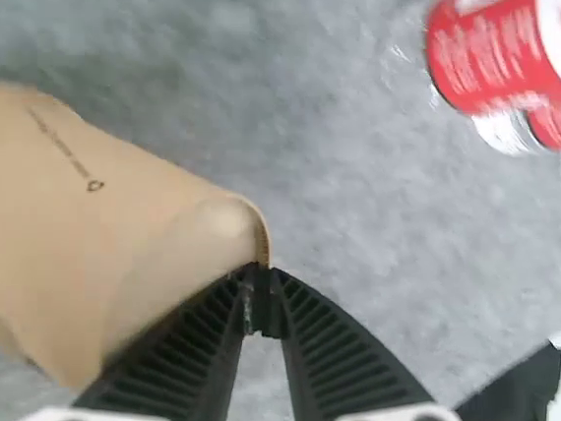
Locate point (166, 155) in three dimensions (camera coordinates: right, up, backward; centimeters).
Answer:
(-4.6, 2.2, -18.0)

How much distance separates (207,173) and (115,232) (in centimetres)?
9.3

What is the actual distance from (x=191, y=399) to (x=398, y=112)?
0.182 meters

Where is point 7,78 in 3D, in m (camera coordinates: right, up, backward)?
(-0.094, 0.046, -0.155)

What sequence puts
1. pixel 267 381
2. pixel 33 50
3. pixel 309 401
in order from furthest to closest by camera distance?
pixel 267 381 > pixel 33 50 > pixel 309 401

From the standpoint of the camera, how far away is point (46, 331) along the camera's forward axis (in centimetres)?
9.2

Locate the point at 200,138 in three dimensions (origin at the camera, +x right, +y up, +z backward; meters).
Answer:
(-0.033, 0.030, -0.185)

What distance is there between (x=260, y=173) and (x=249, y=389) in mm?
97

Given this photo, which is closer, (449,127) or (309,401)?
(309,401)

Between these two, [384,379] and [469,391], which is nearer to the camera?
[384,379]

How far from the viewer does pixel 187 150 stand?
18.3cm

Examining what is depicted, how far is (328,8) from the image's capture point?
204 mm

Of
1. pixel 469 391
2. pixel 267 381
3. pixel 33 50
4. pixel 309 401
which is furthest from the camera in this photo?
pixel 469 391

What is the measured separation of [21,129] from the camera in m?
0.120

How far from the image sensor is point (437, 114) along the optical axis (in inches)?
9.33

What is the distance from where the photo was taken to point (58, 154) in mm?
114

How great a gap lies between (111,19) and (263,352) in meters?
0.152

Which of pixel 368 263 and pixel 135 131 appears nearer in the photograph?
pixel 135 131

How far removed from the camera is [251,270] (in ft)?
0.400

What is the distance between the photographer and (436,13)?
217mm

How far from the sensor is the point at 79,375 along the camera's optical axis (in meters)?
0.089

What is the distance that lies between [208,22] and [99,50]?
0.044 m

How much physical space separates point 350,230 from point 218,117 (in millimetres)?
85
